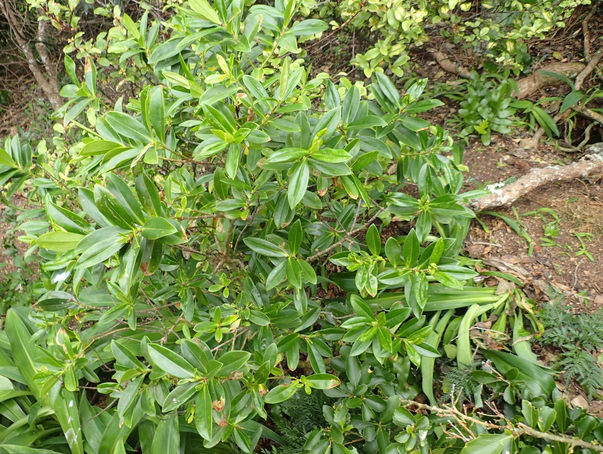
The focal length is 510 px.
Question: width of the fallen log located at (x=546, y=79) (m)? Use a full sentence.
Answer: The fallen log located at (x=546, y=79) is roughly 0.13 m across.

